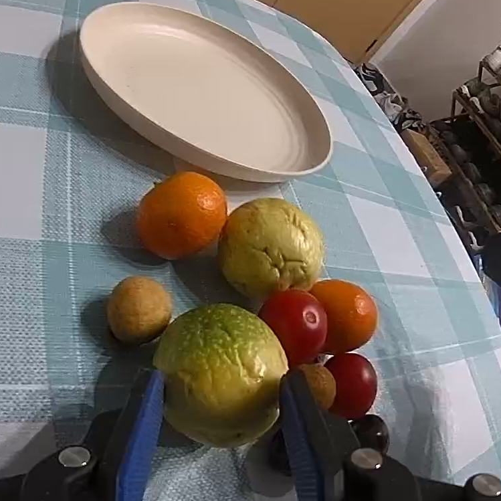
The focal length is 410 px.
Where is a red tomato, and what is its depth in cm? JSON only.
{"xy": [293, 314], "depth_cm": 15.9}
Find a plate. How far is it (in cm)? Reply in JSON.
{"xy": [204, 93], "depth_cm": 29.2}
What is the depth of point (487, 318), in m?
0.370
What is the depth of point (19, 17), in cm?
24.1
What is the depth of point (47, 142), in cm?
19.5
